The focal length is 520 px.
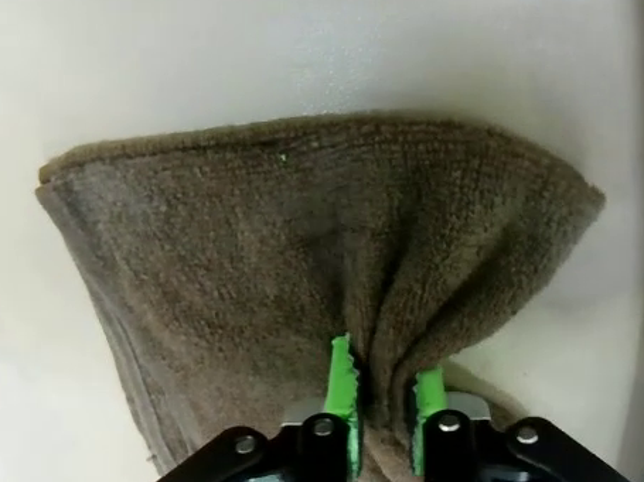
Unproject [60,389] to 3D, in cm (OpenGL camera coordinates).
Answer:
(-11.1, -6.5, -19.6)

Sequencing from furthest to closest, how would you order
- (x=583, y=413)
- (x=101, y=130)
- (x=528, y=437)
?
(x=583, y=413)
(x=101, y=130)
(x=528, y=437)

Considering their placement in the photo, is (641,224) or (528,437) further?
(641,224)

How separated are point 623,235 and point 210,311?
0.122 meters

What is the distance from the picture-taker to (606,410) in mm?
158

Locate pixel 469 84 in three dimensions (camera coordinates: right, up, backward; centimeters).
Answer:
(3.6, 3.8, -11.9)

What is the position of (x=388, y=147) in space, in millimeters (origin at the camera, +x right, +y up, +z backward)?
(16, 22, -122)

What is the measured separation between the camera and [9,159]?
14.7 centimetres

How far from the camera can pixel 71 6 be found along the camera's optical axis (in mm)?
122

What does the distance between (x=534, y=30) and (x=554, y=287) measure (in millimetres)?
72

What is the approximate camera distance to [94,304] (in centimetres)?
16.6

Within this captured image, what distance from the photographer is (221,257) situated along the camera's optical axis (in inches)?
5.56

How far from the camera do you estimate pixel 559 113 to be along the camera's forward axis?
118mm

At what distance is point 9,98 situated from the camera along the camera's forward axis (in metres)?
0.138

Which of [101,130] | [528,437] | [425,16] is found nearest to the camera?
[528,437]

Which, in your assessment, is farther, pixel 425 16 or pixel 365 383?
pixel 365 383

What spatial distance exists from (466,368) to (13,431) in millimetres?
224

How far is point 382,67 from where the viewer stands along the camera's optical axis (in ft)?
0.394

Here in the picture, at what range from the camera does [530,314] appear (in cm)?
14.5

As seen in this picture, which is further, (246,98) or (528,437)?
(246,98)

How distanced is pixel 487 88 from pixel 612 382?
4.28 inches

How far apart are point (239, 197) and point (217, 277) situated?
0.026 metres

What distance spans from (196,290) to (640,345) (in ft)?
0.466
